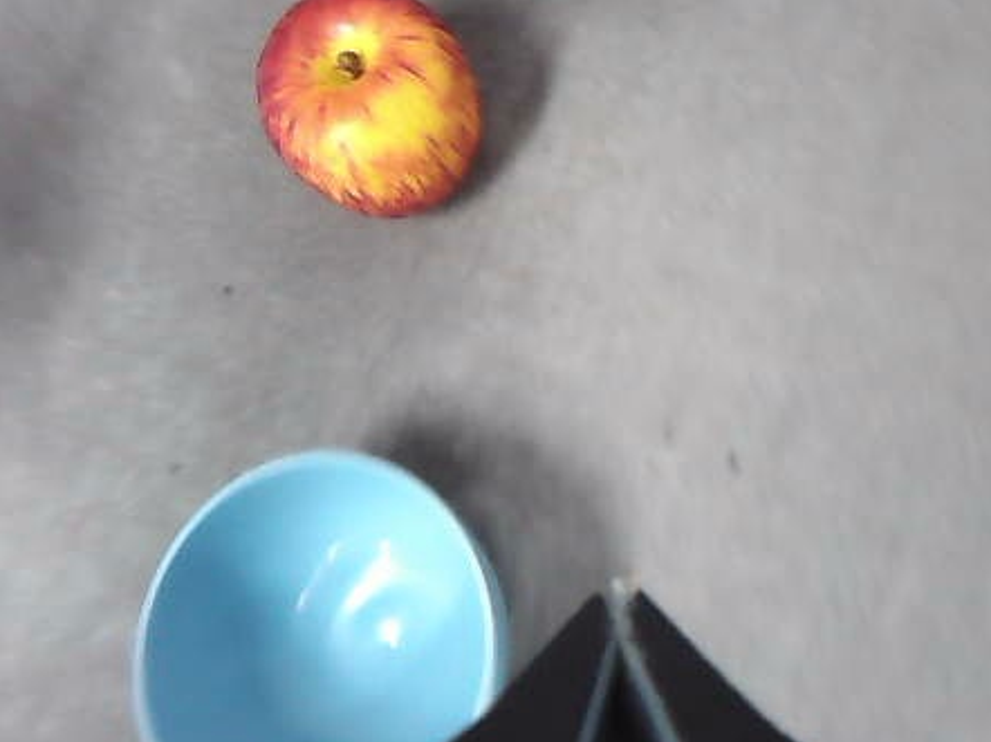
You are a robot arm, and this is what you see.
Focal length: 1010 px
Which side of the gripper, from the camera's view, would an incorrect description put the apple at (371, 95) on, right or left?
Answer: right
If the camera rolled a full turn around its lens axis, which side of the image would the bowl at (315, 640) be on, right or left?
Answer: left
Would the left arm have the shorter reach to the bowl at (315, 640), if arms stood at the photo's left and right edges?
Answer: yes
